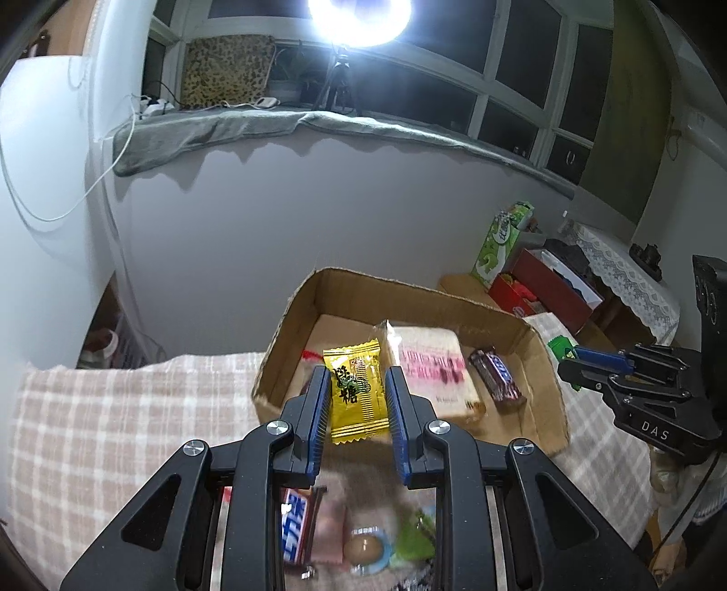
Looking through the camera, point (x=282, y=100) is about 84.1 cm away.
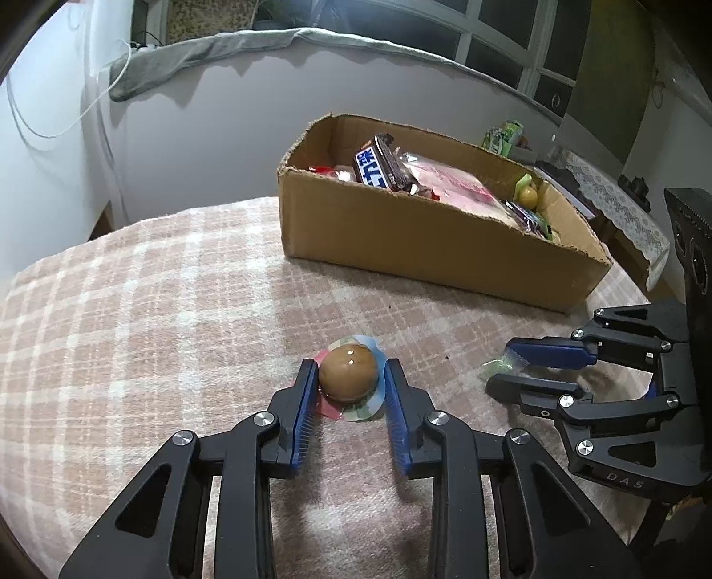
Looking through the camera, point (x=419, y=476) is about 6.8 cm away.
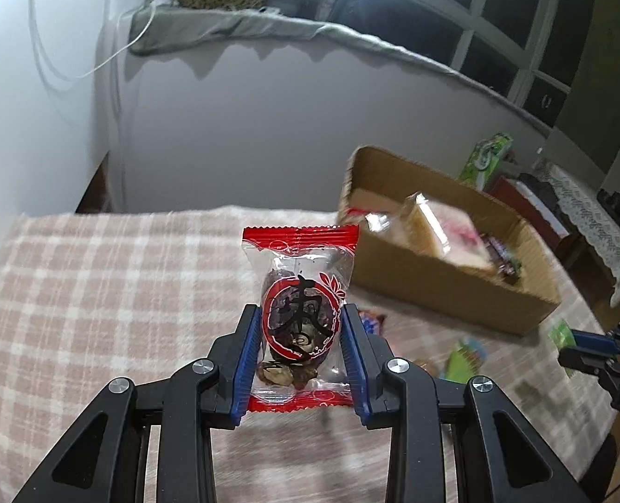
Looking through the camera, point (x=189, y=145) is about 60.1 cm away.
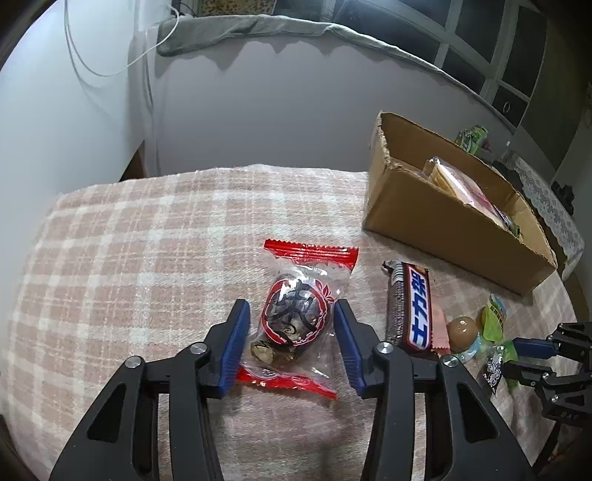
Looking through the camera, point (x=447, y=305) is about 15.1 cm away.
